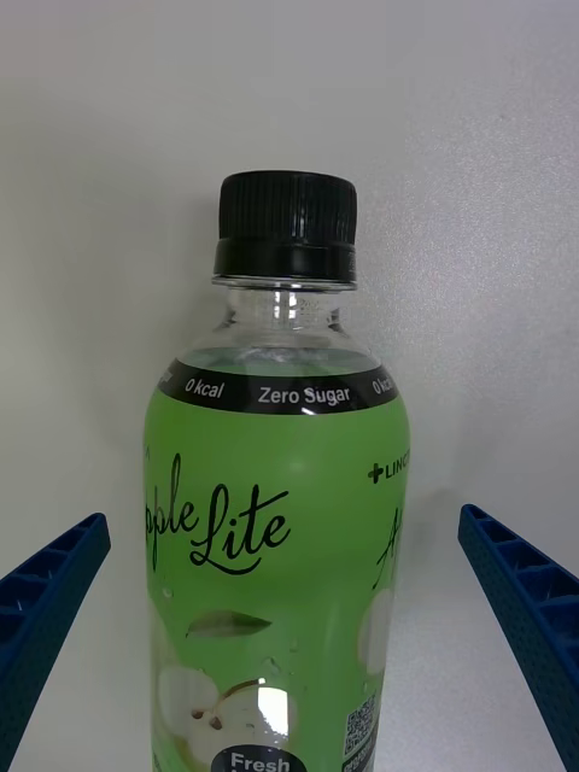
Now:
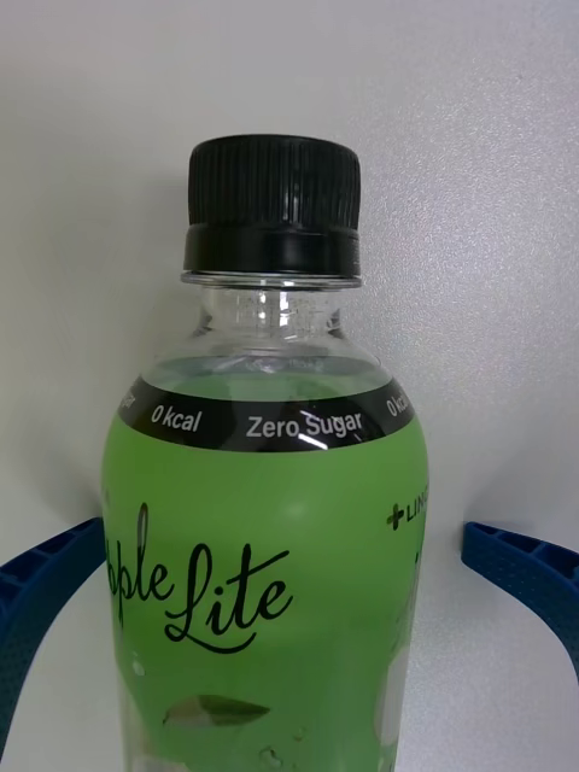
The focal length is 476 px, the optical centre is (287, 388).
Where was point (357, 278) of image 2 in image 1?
[353, 282]
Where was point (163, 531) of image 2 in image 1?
[192, 474]
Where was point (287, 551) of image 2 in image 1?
[287, 492]
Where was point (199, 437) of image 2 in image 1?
[222, 402]
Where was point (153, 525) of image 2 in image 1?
[184, 470]
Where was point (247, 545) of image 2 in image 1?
[256, 486]
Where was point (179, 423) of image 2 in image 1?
[206, 392]
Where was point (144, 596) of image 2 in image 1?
[174, 529]
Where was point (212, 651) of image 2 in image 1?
[227, 573]
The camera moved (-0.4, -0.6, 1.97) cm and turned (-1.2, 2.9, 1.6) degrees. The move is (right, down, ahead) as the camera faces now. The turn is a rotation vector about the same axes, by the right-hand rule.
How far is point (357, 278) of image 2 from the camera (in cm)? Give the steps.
Match in image 1: (353, 282)
Lens distortion: small
Without the rotation = (353, 282) rotated by (1.2, -2.9, -1.6) degrees = (326, 271)
Shift in x = 326 - 357 = -31 px
Pixels from centre = 326 - 287 = 39 px
Depth = (focal length * move right - pixels from centre * move ahead) / shift = (476 * (-0.4) - 39 * 1.97) / (-31) = (-190.4 - 76.83) / (-31) = -267.23 / (-31) = 8.6 cm
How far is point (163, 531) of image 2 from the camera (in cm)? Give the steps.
Match in image 1: (192, 474)
Lens distortion: small
Without the rotation = (192, 474) rotated by (1.2, -2.9, -1.6) degrees = (169, 468)
Shift in y = 468 - 531 = -63 px
Pixels from centre = 468 - 388 = 80 px
Depth = (focal length * move down - pixels from centre * move ahead) / shift = (476 * (-0.6) - 80 * 1.97) / (-63) = (-285.6 - 157.6) / (-63) = -443.2 / (-63) = 7.0 cm
